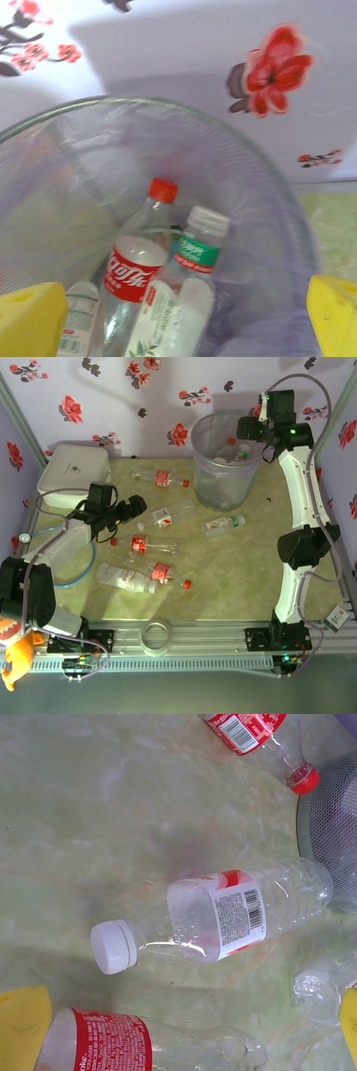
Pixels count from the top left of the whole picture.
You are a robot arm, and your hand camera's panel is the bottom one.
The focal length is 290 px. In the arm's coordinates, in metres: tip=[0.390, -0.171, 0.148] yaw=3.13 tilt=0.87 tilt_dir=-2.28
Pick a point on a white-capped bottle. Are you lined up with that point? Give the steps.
White-capped bottle: at (221, 918)
Where the gripper would land, going straight down: (95, 956)
Gap right in the image ~ 0.075 m
Gap up in the image ~ 0.024 m
Image right, in the arm's axes = (cos(yaw), sin(yaw)) = (cos(3.13), sin(3.13)) = (-1.000, 0.012)
Image up, in the arm's axes = (-sin(yaw), cos(yaw)) = (-0.012, -1.000)
Move = gap right * image right + gap up * image up = 0.075 * (-1.000, 0.012) + 0.024 * (-0.012, -1.000) = (-0.075, -0.023) m
New position = tip + move = (0.390, -0.171) + (-0.075, -0.023) = (0.315, -0.194) m
Distance to move = sqrt((-0.075)**2 + (-0.023)**2) = 0.078 m
Lined up (within 0.02 m)? 0.078 >= 0.02, so no
